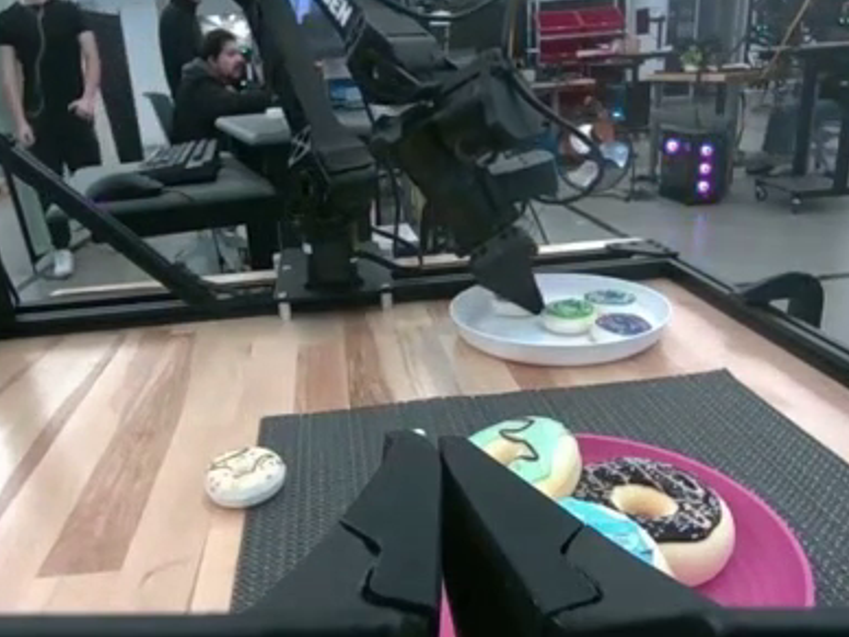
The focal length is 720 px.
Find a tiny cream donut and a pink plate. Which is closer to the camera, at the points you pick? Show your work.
Tiny cream donut: at (246, 473), depth ≈ 43.0 cm
Pink plate: at (766, 576), depth ≈ 31.3 cm
Compare the depths: 31.3 < 43.0
Closer: pink plate
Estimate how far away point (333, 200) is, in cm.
70.1
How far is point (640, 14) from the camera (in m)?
3.574
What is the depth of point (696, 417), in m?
0.480
